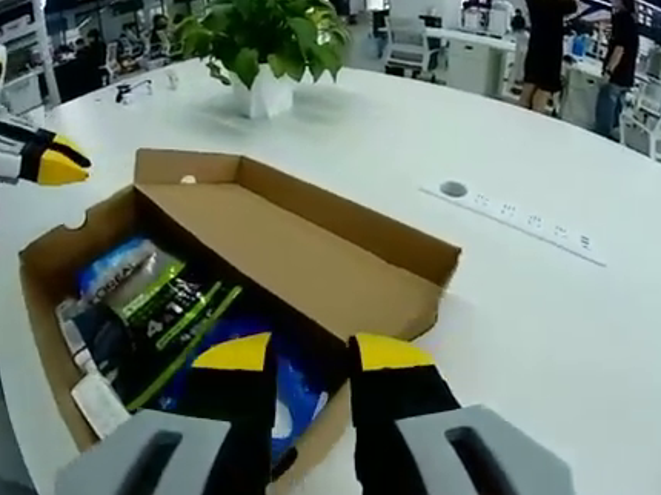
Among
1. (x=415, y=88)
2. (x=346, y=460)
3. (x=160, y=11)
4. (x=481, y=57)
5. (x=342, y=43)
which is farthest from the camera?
(x=160, y=11)

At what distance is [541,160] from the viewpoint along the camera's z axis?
1.682 feet

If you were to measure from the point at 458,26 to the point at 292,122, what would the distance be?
17.715 ft

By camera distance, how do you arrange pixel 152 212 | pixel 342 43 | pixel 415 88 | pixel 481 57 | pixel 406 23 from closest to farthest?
pixel 152 212
pixel 342 43
pixel 415 88
pixel 481 57
pixel 406 23

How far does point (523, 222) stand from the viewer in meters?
0.38

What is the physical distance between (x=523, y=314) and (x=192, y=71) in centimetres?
147.9

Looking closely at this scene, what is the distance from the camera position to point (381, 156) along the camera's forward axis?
51.8 centimetres

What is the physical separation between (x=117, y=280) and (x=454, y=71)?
3194 mm

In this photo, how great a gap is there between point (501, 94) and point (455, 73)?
0.55 metres

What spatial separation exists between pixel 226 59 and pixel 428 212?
0.47 m

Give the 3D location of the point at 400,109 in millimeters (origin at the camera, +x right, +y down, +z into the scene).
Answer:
(168, -316, 696)

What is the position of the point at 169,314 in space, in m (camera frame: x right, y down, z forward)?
(-0.114, 0.052, 0.212)

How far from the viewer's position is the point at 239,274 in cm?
21.1

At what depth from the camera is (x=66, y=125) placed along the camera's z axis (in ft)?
2.53

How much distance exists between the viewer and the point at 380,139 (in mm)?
571

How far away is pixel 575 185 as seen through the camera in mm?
445

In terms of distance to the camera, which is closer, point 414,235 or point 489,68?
point 414,235

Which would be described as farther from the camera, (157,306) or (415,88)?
(415,88)

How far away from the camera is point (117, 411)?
0.15 m

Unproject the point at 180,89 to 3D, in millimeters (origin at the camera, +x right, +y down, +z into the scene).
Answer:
(-519, -532, 935)

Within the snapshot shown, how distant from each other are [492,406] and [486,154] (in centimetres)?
45.5

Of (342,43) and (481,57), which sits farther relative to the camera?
(481,57)

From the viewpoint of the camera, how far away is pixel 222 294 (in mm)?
220
